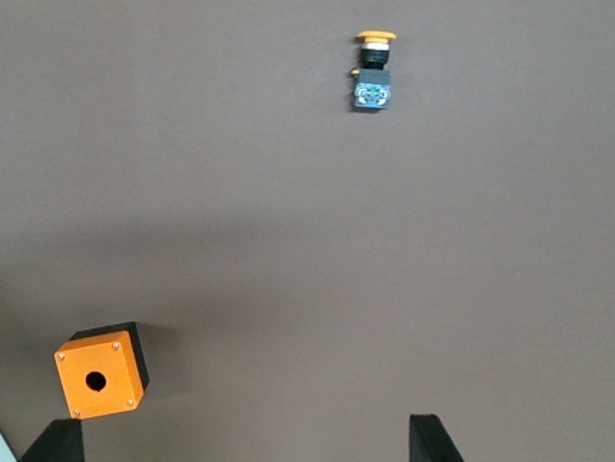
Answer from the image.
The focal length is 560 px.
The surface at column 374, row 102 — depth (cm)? 57.1 cm
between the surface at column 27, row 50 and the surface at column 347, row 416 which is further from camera The surface at column 347, row 416
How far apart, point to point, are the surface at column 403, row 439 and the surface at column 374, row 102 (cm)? 39.6 cm
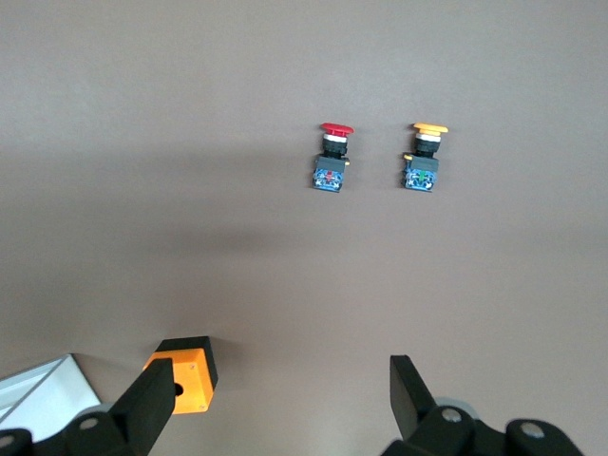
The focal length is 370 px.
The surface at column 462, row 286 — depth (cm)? 50.0 cm
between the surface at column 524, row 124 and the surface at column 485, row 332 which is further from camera The surface at column 485, row 332
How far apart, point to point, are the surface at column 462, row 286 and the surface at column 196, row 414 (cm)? 44.5 cm
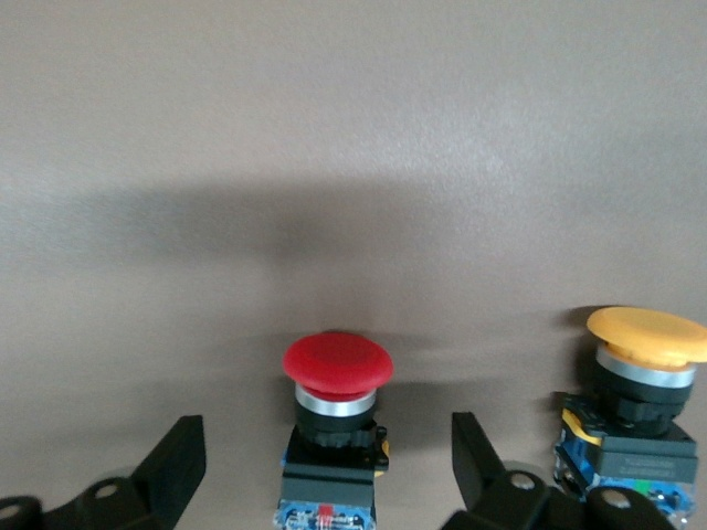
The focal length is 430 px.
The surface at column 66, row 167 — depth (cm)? 15.9 cm
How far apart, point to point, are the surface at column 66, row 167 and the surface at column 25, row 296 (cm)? 5.5 cm
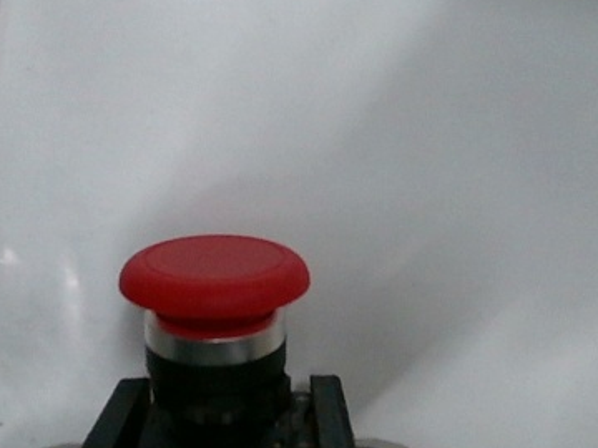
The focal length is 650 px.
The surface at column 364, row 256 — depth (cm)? 19.7 cm
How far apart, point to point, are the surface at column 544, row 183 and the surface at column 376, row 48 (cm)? 6.4 cm
